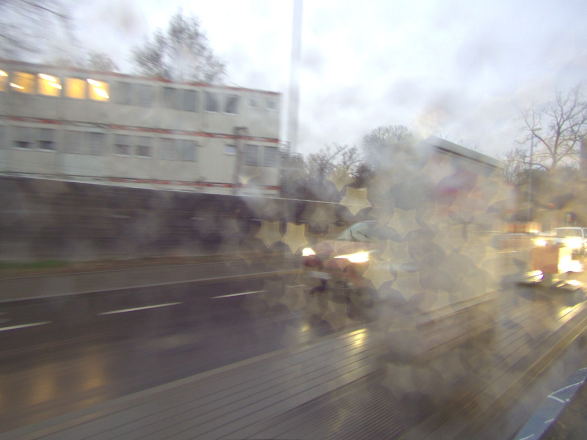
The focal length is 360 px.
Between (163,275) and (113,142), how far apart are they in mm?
14130

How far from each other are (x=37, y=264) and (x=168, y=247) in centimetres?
354

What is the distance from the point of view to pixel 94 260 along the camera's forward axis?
374 inches

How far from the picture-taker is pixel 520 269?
247 inches

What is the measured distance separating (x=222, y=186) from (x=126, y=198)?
1114 cm

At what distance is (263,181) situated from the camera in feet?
72.2

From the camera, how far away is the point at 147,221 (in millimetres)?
10687

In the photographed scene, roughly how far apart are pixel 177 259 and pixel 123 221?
72.9 inches

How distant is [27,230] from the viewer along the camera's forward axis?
27.9ft

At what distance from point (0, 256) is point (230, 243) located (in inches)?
259

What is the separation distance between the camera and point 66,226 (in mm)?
9109

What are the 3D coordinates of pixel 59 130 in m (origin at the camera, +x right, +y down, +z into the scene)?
(-12.44, -4.59, 18.51)

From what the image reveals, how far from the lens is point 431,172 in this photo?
11.8ft

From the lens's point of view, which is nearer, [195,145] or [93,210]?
[93,210]

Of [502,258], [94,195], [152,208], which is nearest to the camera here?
[502,258]

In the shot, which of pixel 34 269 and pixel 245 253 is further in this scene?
pixel 245 253

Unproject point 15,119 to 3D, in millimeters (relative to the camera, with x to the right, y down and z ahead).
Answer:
(-14370, -4999, 17824)

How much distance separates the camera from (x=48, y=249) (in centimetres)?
883

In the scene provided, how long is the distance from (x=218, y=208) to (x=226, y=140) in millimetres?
9906

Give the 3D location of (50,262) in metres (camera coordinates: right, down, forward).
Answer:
(-6.06, 1.02, 8.65)

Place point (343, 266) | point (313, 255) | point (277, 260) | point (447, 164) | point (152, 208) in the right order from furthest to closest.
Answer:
point (447, 164) → point (277, 260) → point (152, 208) → point (313, 255) → point (343, 266)

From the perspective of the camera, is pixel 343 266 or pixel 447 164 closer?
pixel 343 266

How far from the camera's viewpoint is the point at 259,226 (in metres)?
13.7
